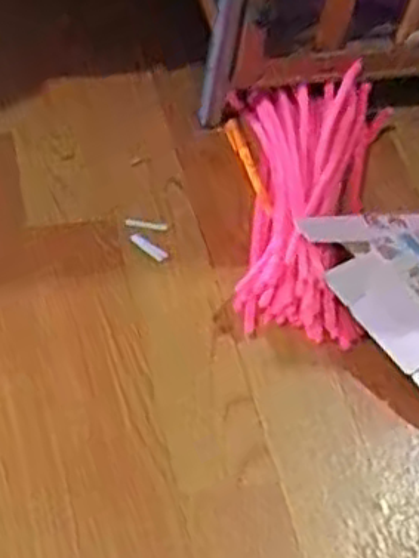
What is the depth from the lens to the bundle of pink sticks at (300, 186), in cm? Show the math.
Opposite edges: (346, 70), (350, 346)
Actual size across the view: about 26.1 cm
Apparent size = sqrt((350 - 346)^2 + (346 - 70)^2) = 276 px
Focal length: about 860 px
Distance from the camera = focal length * actual size / apparent size = 860 * 26.1 / 276 = 81.3 cm
